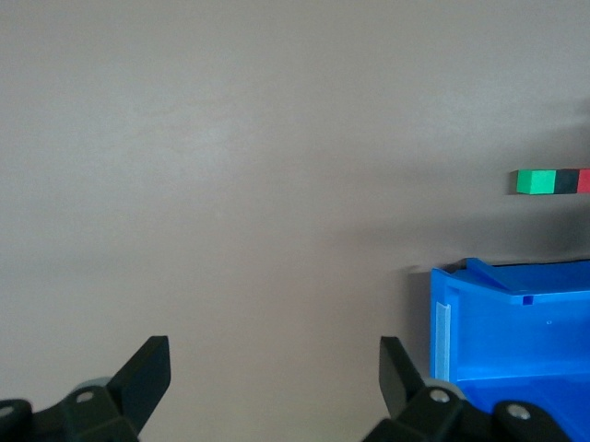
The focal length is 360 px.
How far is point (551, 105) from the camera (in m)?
0.533
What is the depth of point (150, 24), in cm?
52.2
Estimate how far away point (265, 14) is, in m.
0.517
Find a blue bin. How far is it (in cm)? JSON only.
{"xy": [511, 327], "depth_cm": 59.5}
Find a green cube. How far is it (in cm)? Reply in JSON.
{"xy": [533, 181], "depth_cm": 52.4}
